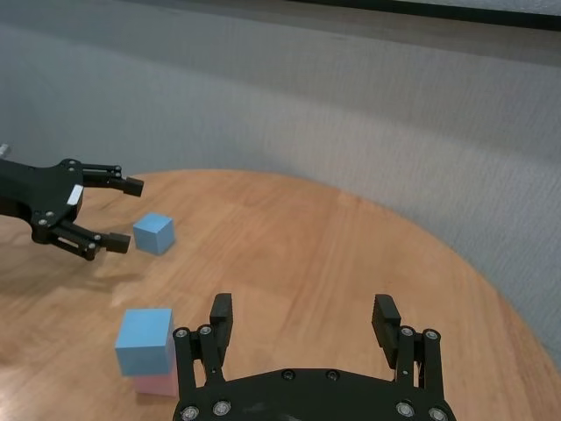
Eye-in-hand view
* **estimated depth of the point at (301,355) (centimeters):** 27.8
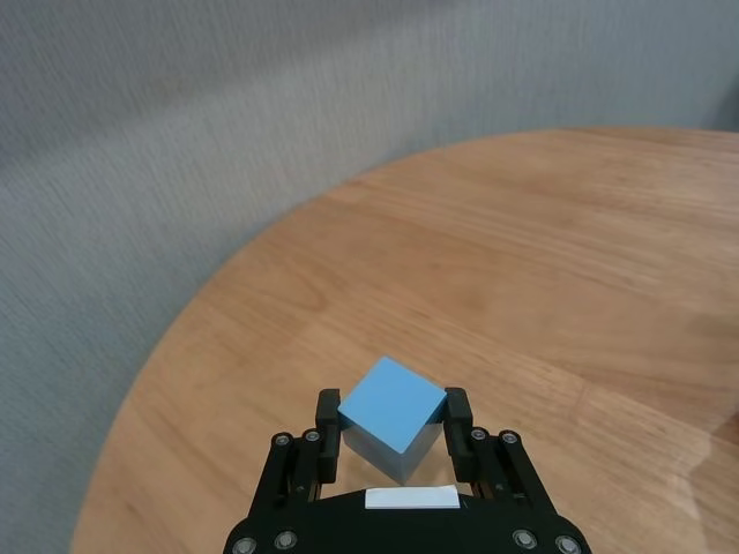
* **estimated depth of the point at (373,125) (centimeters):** 42.7
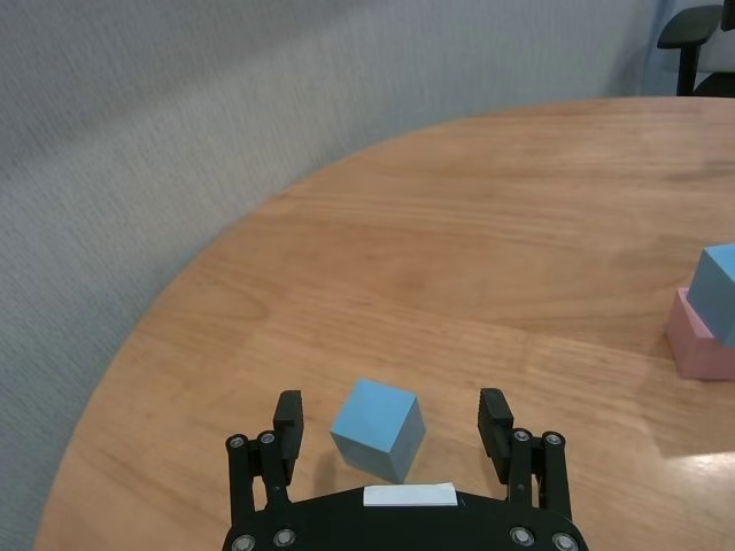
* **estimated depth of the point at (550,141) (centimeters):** 39.2
